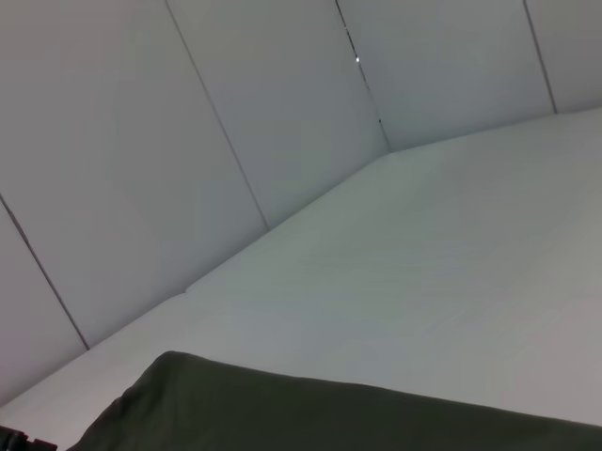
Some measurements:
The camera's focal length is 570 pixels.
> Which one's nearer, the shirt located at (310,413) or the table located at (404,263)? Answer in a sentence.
Between the shirt located at (310,413) and the table located at (404,263), the one more in the foreground is the shirt.
